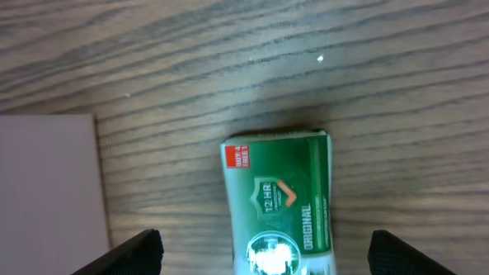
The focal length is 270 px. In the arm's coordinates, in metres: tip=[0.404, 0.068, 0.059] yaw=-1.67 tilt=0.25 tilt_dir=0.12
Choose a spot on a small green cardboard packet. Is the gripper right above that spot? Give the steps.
Small green cardboard packet: at (277, 164)
Going straight down, the gripper lands at: (265, 203)
Error right in the picture ~ 0.005 m
Error up in the picture ~ 0.020 m
Picture right, in the arm's axes = (cos(yaw), sin(yaw)) = (cos(-1.67), sin(-1.67)) = (-0.099, -0.995)
Picture up, in the arm's axes = (-sin(yaw), cos(yaw)) = (0.995, -0.099)
Move = error right * picture right + error up * picture up = 0.005 * (-0.099, -0.995) + 0.020 * (0.995, -0.099) = (0.019, -0.007) m
Goal = tip + move = (0.404, 0.068) + (0.019, -0.007) = (0.423, 0.061) m
Distance to move = sqrt(0.019**2 + (-0.007)**2) = 0.02025 m
Lined up (within 0.02 m)? 0.02025 >= 0.02, so no
